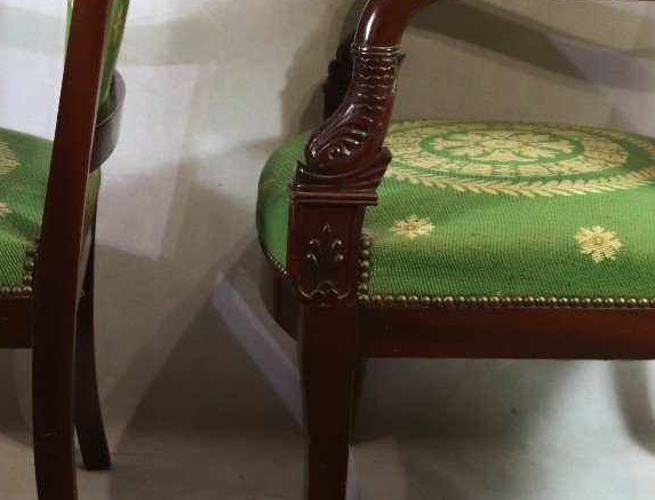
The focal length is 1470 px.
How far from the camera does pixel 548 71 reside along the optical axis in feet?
7.47

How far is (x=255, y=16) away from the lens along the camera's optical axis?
2.20m

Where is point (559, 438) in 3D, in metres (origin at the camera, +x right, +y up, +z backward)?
(0.37, -0.30, -2.42)

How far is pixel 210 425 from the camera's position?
2.37 metres

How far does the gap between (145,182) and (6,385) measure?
40 centimetres

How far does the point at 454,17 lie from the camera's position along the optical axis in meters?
2.24

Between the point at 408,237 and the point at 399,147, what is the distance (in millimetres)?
256

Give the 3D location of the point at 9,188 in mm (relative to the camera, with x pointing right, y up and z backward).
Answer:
(-373, 72, -1704)

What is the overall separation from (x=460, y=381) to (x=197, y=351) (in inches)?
16.7

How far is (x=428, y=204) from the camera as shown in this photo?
1.68 metres

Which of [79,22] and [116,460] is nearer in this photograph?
[79,22]

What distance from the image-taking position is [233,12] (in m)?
2.19

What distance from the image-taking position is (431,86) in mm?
2273

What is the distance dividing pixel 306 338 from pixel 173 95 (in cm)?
69

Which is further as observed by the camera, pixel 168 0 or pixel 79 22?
pixel 168 0

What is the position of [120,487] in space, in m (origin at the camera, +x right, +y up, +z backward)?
(-0.30, -0.35, -2.16)

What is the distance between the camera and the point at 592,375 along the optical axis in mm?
2417

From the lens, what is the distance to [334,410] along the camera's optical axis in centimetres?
170

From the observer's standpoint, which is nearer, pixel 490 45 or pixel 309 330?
pixel 309 330

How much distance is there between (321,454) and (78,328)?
58 centimetres

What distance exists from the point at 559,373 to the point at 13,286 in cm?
108
